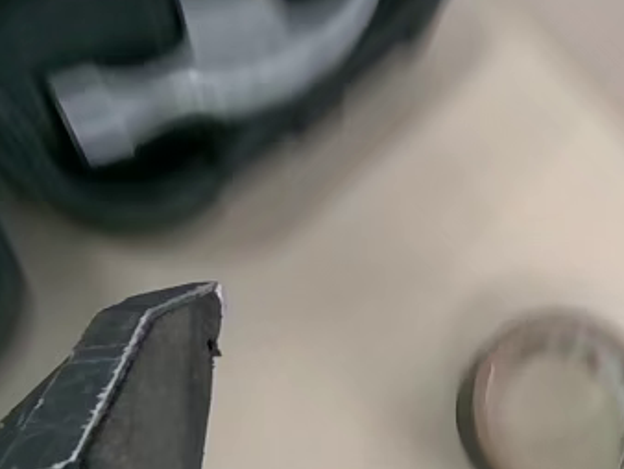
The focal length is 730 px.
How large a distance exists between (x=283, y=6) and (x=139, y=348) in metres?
0.16

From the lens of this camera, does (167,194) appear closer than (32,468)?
No

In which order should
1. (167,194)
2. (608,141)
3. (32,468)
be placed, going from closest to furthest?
(32,468)
(167,194)
(608,141)

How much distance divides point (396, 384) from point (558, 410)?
0.04m

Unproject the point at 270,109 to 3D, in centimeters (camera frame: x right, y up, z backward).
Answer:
(-1.0, 3.3, -20.1)

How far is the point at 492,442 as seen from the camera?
0.18 metres

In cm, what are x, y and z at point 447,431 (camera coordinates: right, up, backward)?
(3.7, -5.3, -18.9)

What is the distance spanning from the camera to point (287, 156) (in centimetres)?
22.1

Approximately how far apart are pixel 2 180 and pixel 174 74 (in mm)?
51

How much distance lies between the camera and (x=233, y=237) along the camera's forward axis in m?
0.21

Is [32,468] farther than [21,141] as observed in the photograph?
No

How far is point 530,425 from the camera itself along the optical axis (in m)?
0.18

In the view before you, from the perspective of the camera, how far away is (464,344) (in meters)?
0.20

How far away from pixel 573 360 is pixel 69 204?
13.5 cm

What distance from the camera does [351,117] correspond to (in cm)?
22.9

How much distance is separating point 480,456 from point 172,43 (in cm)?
13.9

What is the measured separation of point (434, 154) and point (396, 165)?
1.3 cm

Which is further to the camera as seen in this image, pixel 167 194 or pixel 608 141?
pixel 608 141

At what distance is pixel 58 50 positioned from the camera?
0.20 metres

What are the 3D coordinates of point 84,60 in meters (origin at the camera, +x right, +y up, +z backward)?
(-0.059, 0.046, -0.203)

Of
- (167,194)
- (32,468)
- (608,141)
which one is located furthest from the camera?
(608,141)

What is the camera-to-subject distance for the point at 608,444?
0.591 feet

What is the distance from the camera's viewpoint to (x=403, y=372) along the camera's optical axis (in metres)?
0.20
